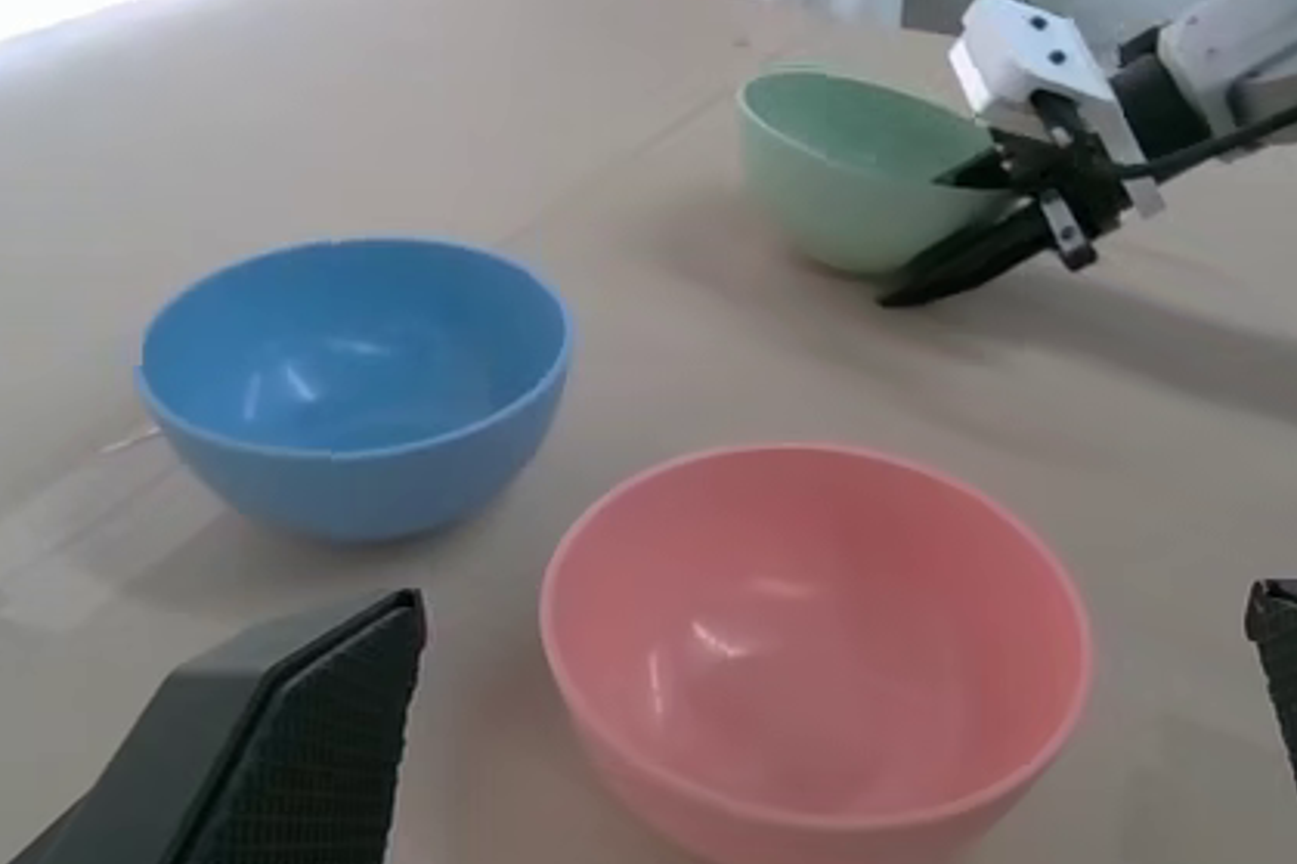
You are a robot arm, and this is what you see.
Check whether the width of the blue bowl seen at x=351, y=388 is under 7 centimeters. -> no
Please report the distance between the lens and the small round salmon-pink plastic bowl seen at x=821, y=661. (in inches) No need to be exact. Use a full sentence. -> The small round salmon-pink plastic bowl seen at x=821, y=661 appears at a camera distance of 14 inches.
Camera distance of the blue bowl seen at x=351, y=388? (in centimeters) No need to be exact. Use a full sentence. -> The camera sees the blue bowl seen at x=351, y=388 at a depth of 42 centimeters.
